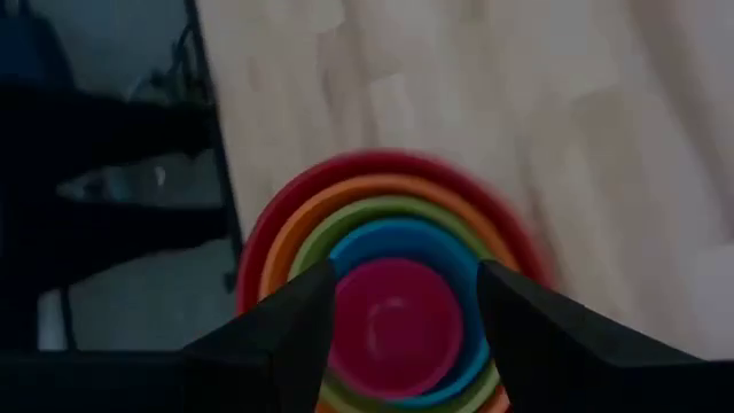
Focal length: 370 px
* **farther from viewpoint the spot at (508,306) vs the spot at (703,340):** the spot at (703,340)
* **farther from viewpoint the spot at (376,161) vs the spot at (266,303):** the spot at (376,161)
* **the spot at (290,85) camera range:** 43.9 centimetres
